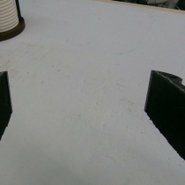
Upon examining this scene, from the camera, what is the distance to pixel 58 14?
417 mm

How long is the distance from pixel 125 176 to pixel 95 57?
0.180m

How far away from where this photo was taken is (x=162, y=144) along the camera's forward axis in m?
0.193

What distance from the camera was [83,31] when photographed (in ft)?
1.180

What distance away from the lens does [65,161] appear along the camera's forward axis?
0.568 ft

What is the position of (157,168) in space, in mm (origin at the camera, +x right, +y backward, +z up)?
(55, -175, -66)

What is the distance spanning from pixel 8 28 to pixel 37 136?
24.0 centimetres

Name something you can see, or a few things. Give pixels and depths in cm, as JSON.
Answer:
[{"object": "bare counter", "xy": [88, 76], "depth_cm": 26.4}]

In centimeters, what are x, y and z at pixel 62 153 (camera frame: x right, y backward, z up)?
(-2.9, -17.9, -5.8)

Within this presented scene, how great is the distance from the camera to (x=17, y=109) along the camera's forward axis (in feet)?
0.706

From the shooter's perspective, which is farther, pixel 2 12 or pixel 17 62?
pixel 2 12

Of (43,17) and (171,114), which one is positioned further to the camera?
(43,17)

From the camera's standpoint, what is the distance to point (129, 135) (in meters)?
0.199

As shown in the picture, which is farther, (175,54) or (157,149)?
(175,54)

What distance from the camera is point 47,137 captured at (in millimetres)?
191

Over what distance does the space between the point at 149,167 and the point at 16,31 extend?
0.311 meters

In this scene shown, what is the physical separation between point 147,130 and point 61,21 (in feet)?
0.946

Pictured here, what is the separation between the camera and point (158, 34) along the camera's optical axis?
1.151 feet
